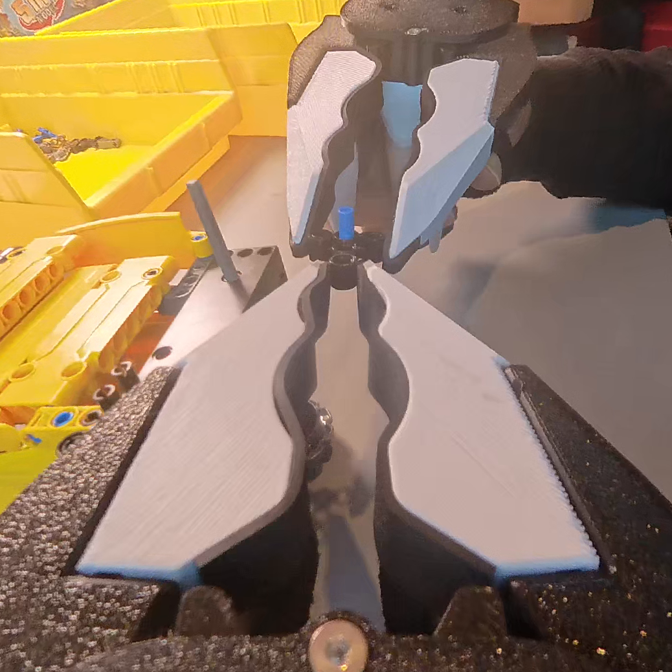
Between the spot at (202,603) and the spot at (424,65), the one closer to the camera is the spot at (202,603).
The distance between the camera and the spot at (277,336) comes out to eleven centimetres.
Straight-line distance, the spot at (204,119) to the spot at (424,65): twenty-seven centimetres.
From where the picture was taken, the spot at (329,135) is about seventeen centimetres away.
